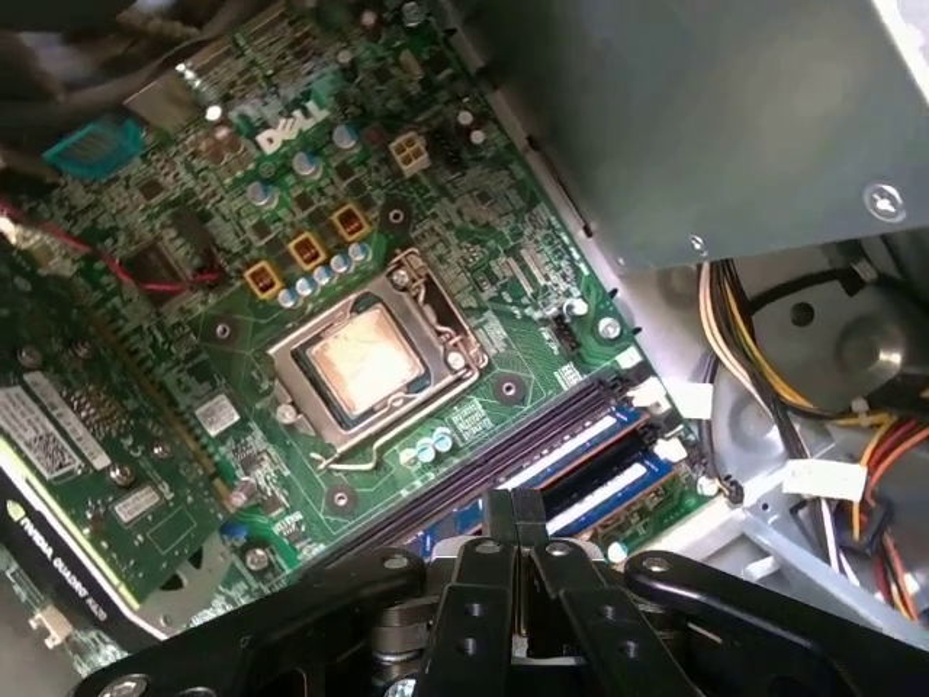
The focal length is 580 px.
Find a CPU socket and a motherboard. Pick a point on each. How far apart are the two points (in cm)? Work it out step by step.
CPU socket: at (388, 355), depth ≈ 20.5 cm
Motherboard: at (305, 308), depth ≈ 20.5 cm
Offset across the image ≈ 3.4 cm
Depth offset = 20.5 - 20.5 = 0.0 cm
Straight-line distance = √(offset across the image² + depth offset²) = √(3.4² + 0.0²) = 3.4 cm
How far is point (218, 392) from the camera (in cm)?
20.9
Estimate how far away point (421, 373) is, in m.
0.207
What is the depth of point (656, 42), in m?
0.111
